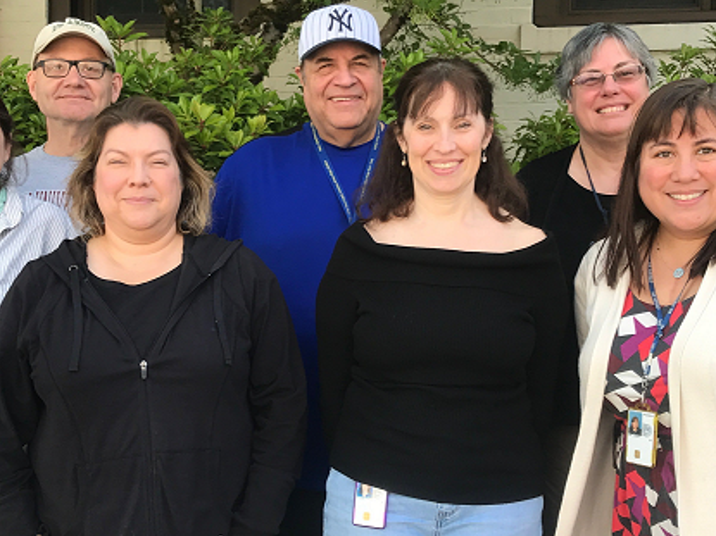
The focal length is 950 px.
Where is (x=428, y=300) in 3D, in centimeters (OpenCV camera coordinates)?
(17, 8, 226)

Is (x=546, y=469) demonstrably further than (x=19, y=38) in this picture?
No

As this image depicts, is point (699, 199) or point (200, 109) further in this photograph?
point (200, 109)

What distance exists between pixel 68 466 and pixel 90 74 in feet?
4.79

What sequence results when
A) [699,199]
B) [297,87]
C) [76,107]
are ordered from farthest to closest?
[297,87], [76,107], [699,199]

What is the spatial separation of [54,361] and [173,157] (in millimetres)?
598

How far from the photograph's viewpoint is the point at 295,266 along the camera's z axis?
277 cm

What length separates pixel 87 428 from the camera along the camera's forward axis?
2265 millimetres

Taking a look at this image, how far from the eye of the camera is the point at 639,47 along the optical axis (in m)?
2.84

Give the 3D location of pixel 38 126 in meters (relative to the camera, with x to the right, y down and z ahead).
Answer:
(-1.26, -0.56, 3.72)

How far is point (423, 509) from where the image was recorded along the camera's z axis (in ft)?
7.34

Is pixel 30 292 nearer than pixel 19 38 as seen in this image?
Yes

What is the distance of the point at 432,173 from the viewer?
7.67 feet

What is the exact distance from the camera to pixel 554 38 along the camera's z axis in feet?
18.4

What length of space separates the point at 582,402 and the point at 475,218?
1.78 feet

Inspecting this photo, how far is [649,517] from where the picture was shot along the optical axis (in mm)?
2303

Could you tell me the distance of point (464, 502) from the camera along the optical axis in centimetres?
223

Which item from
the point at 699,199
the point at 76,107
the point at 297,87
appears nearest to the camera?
the point at 699,199

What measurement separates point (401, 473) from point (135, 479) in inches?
25.2

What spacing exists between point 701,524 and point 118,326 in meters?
1.44

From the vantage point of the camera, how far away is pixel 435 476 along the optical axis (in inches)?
87.6

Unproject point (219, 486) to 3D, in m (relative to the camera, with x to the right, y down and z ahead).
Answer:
(-0.34, 0.55, 2.33)

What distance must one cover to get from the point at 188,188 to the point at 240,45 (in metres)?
1.62
